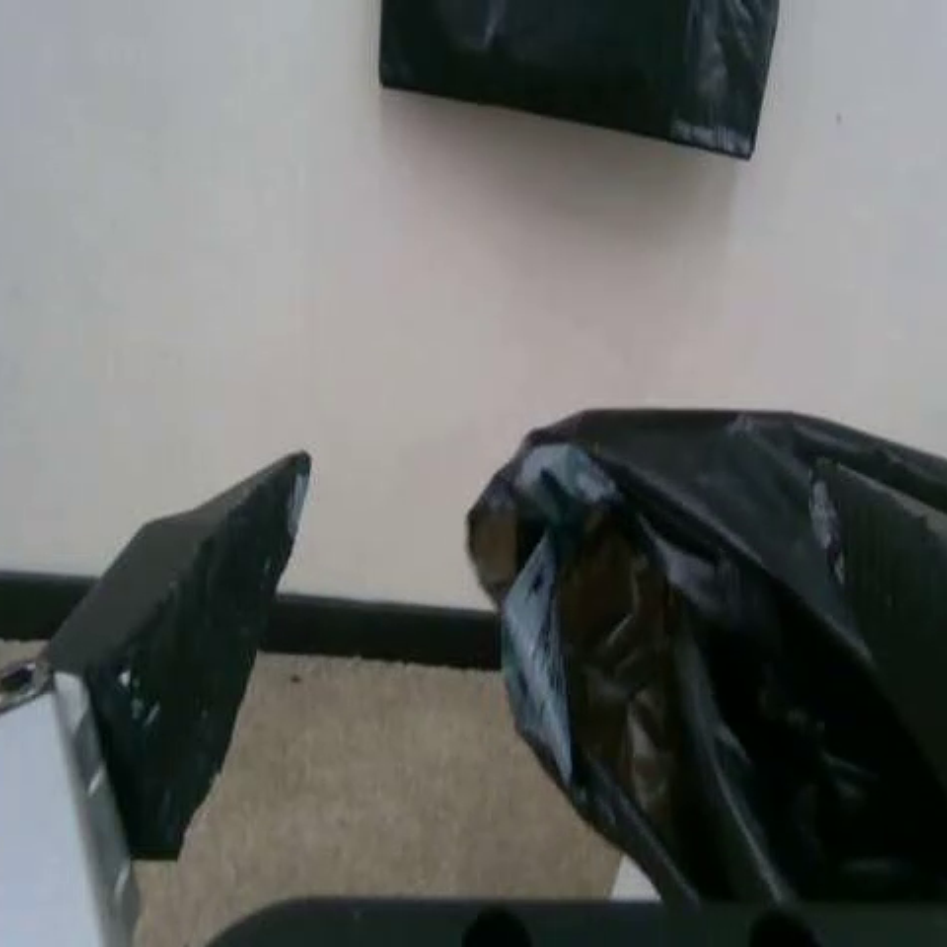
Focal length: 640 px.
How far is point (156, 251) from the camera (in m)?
0.516
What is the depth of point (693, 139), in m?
0.487
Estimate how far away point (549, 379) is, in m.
0.590
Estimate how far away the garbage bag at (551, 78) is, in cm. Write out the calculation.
Physical size ≈ 29.6 cm
Edges: (381, 78), (766, 78)
Size in pixels = 766 - 381 = 385 px
Distance from the camera = focal length · physical size / size in pixels = 640 · 29.6 / 385 = 49.2 cm
